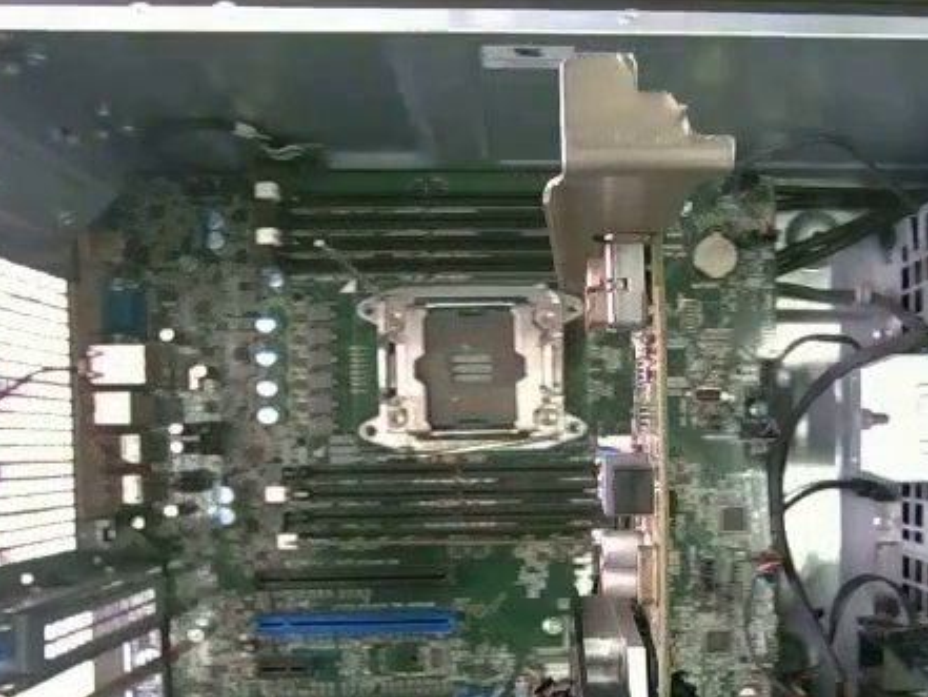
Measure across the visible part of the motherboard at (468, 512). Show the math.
Physical size ≈ 29.3 cm
Edges: (121, 516), (765, 510)
Size in pixels = √((765 - 121)² + (516 - 510)²) = 644 px
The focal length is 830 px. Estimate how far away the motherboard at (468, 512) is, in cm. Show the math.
Depth = focal length · physical size / size in pixels = 830 · 29.3 / 644 = 37.8 cm
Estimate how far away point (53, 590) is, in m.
0.307
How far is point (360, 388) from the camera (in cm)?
38.1
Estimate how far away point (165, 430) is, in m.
0.374
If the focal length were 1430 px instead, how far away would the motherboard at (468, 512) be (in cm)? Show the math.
Depth = focal length · physical size / size in pixels = 1430 · 29.3 / 644 = 65.1 cm
